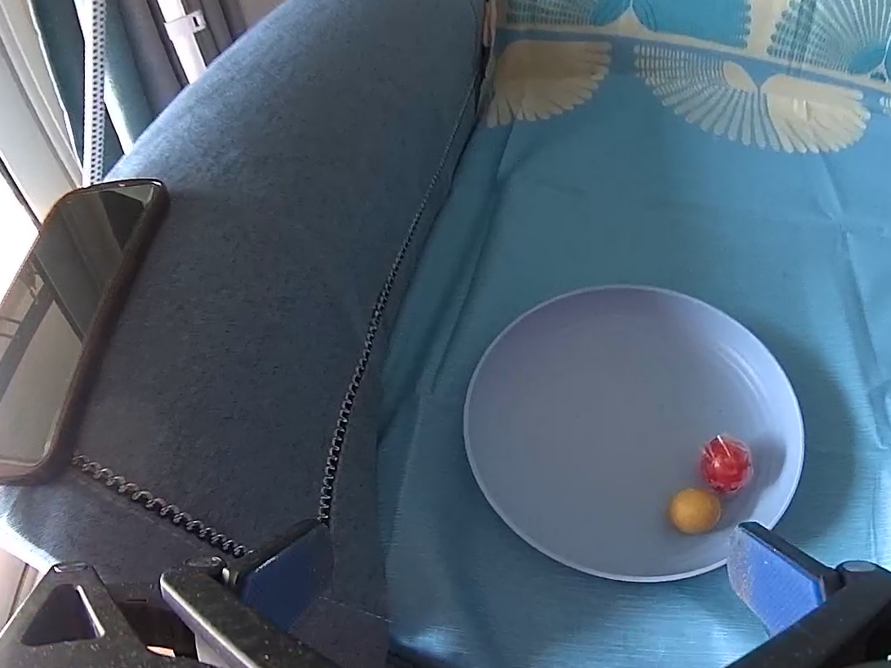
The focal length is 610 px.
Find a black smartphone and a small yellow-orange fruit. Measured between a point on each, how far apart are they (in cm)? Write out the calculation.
Black smartphone: at (55, 333), depth ≈ 19.7 cm
Small yellow-orange fruit: at (693, 510), depth ≈ 30.4 cm
Gap across the image ≈ 29.8 cm
Depth gap = 30.4 − 19.7 = 10.7 cm
Total distance = √(gap across the image² + depth gap²) = √(29.8² + 10.7²) = 31.7 cm
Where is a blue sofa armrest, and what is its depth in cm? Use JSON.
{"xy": [291, 227], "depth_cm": 28.7}
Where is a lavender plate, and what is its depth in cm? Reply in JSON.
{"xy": [577, 407], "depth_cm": 35.8}
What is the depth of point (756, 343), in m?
0.36
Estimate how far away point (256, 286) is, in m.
0.26
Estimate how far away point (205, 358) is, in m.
0.23
